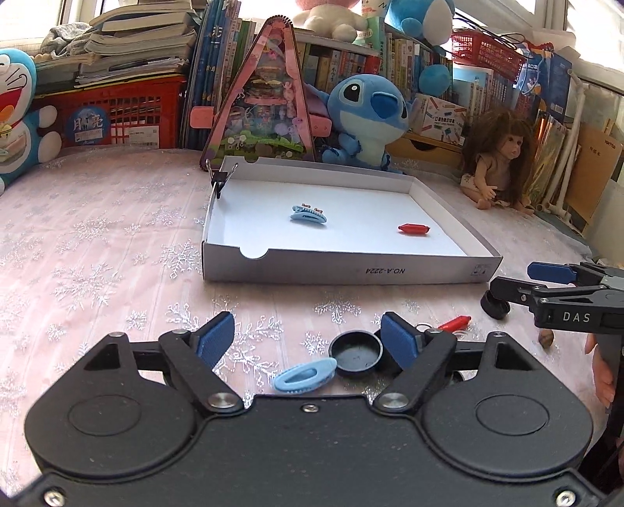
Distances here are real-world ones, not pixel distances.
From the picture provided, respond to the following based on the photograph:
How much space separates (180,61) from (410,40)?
1.612 feet

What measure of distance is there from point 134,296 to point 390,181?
39.4 cm

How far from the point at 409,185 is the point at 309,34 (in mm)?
348

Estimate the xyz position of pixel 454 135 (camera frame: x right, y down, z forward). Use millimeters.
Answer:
(339, -259, 591)

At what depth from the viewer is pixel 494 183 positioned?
21.50 inches

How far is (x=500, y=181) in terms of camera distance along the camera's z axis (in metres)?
0.544

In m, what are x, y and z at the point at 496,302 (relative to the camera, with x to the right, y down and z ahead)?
(0.183, 0.056, 0.241)

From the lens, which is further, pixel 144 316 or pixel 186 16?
pixel 186 16

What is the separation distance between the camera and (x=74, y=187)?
29.7cm

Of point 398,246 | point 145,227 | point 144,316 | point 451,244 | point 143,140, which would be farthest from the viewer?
point 143,140

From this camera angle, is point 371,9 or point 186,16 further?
point 371,9

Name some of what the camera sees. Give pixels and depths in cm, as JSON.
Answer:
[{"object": "black cap", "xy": [356, 353], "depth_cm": 17.7}]

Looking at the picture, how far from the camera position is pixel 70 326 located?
0.144 m

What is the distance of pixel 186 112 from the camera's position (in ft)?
1.482

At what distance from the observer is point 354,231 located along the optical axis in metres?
0.323

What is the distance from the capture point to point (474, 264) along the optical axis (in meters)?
0.261

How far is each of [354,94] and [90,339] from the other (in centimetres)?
46.0

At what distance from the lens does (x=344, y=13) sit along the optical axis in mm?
475
